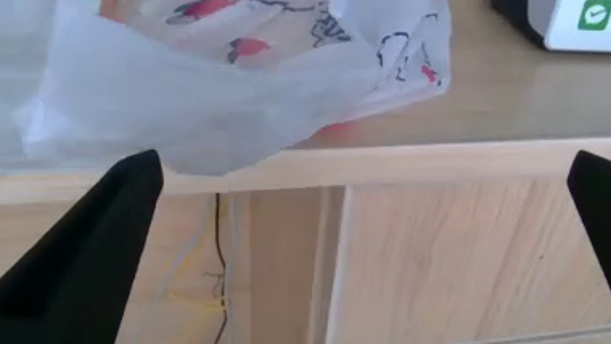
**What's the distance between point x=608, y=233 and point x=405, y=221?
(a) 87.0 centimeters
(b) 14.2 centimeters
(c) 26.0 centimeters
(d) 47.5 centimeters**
(b) 14.2 centimeters

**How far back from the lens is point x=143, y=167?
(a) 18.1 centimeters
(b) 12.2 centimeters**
(b) 12.2 centimeters

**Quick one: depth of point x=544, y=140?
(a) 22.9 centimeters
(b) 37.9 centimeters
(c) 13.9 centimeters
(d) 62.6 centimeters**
(a) 22.9 centimeters

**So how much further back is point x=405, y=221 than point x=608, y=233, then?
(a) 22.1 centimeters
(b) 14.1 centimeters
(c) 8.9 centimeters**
(b) 14.1 centimeters

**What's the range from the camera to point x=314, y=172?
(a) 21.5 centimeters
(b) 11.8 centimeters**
(a) 21.5 centimeters

